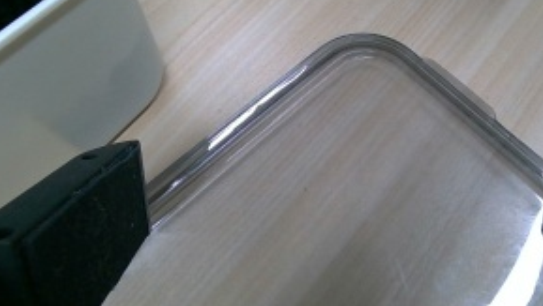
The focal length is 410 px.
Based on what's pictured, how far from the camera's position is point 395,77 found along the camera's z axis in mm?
184

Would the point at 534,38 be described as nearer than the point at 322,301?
No

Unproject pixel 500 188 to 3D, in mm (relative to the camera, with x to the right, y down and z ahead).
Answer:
(97, 15, 162)

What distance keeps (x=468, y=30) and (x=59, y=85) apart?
178mm

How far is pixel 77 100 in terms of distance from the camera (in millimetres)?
147

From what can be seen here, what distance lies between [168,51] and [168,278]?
10.4 centimetres

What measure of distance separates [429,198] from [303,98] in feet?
0.229

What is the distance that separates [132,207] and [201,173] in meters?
0.089

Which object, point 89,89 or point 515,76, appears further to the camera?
point 515,76

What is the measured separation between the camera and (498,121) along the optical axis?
0.173 meters

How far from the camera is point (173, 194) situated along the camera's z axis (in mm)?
172

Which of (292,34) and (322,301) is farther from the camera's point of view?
(292,34)

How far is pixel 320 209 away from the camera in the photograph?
16.5cm

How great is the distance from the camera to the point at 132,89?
0.168m

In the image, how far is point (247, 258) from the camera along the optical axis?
0.160m

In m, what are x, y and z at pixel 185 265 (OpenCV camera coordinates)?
(-0.033, 0.043, 0.161)

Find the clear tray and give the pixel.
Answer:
(371,213)

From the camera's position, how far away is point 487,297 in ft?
0.480
